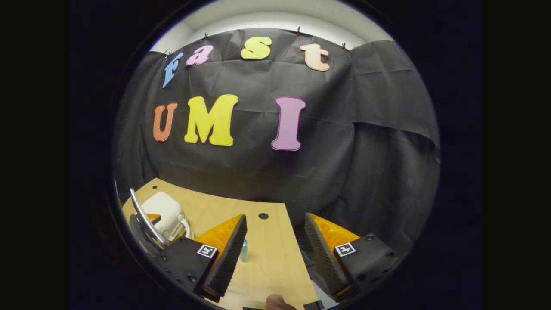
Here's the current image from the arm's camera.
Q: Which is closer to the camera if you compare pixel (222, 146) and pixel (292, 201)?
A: Looks like pixel (222, 146).
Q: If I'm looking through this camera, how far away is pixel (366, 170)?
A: Depth: 73.4 centimetres.
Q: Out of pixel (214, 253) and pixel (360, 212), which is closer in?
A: It looks like pixel (214, 253) is nearer.
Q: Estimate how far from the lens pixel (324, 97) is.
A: About 67.6 centimetres from the camera.
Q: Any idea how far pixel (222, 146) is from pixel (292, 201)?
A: Straight line: 55.5 centimetres.
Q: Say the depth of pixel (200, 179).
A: I'd estimate 76.6 centimetres.
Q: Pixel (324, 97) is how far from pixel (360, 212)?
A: About 84.4 centimetres apart.
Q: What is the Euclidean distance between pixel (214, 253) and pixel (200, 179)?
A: Close to 80.9 centimetres.
